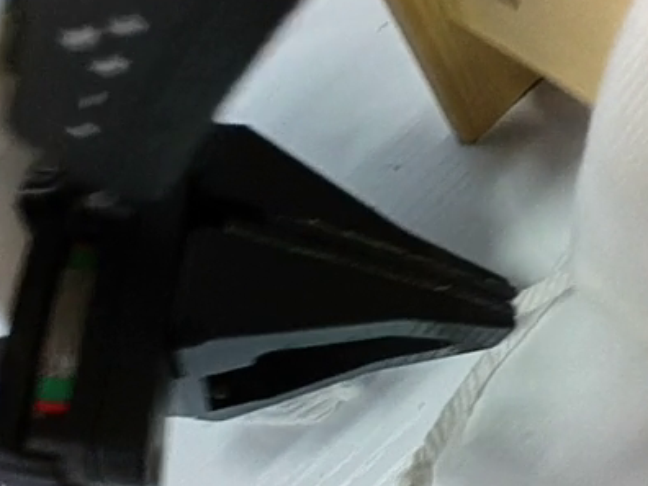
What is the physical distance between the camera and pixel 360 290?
0.355 feet

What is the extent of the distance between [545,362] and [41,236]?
12.1 cm

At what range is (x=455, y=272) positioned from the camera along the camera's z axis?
0.399 ft

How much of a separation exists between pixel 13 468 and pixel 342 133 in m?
0.161

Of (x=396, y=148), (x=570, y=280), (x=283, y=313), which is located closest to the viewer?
(x=283, y=313)

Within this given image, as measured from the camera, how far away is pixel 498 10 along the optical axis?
11.1cm

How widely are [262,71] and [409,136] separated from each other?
0.091 metres

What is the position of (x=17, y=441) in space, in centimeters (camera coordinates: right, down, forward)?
(-4.9, 3.1, 7.6)

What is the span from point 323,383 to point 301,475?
0.040m

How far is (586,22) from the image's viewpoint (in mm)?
85

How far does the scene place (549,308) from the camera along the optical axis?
0.466ft

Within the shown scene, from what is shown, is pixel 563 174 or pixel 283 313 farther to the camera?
pixel 563 174

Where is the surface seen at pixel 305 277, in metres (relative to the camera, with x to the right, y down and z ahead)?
(-0.003, 0.006, 0.104)

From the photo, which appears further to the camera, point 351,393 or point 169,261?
point 351,393

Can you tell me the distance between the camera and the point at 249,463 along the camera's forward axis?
0.540ft

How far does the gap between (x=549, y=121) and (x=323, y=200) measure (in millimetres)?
94

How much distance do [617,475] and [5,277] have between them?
13.8 centimetres

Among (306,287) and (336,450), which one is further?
(336,450)

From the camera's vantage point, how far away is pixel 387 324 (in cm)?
10.9

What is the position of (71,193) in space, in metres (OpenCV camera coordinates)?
(-0.048, -0.009, 0.100)

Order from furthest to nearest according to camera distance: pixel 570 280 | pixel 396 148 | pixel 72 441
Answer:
1. pixel 396 148
2. pixel 570 280
3. pixel 72 441

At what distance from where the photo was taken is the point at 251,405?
0.429ft

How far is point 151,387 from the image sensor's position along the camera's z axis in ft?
0.272
